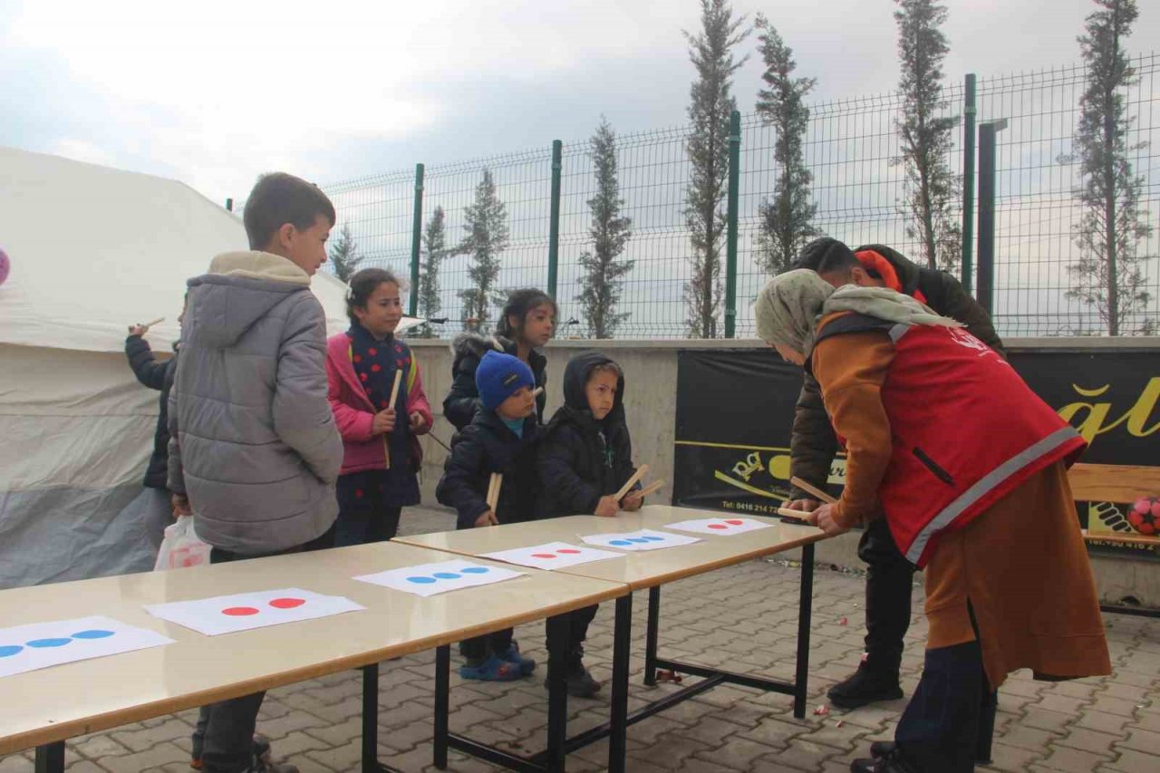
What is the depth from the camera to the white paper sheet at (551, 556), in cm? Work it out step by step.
Edges: (482, 557), (622, 553)
Physical size across the line of sight ≈ 37.4 cm
Size in pixels = √((622 − 482)² + (557 − 553)²) = 140 px
Focal length ≈ 920 px
Distance from the camera = focal length × physical size / size in pixels = 920 × 37.4 / 140 = 245.8 cm
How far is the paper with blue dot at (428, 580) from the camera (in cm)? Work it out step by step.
Edges: (354, 578), (521, 572)
Physical size across the line of sight ≈ 38.3 cm
Size in pixels = √((521 − 354)² + (578 − 572)²) = 167 px
Distance from the camera = focal length × physical size / size in pixels = 920 × 38.3 / 167 = 211.0 cm
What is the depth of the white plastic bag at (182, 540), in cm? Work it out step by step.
Edges: (157, 553), (211, 553)
Physical size across the line of sight ≈ 16.9 cm
Size in pixels = 211 − 157 = 54 px
Distance from the camera = focal length × physical size / size in pixels = 920 × 16.9 / 54 = 287.9 cm
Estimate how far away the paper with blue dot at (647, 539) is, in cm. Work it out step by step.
Edges: (581, 540), (699, 539)
Physical size across the line of sight ≈ 35.9 cm
Size in pixels = √((699 − 581)² + (540 − 539)²) = 118 px
Distance from the camera = focal length × physical size / size in pixels = 920 × 35.9 / 118 = 279.9 cm
